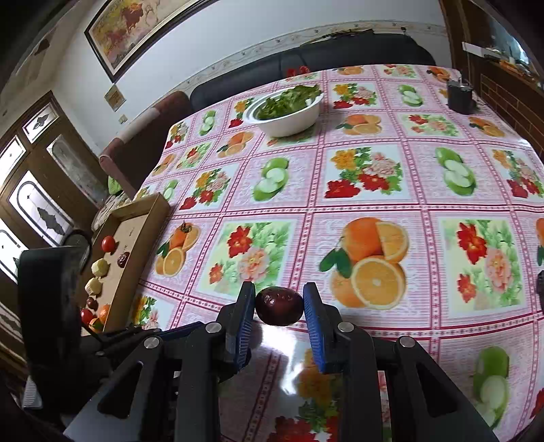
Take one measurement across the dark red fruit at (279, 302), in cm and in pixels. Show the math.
Real span ≈ 2.4 cm
Edges: (279, 286), (279, 326)
Apparent span = 326 - 286 = 40 px
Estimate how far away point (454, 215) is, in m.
0.15
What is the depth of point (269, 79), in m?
1.15
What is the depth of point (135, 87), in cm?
140.4
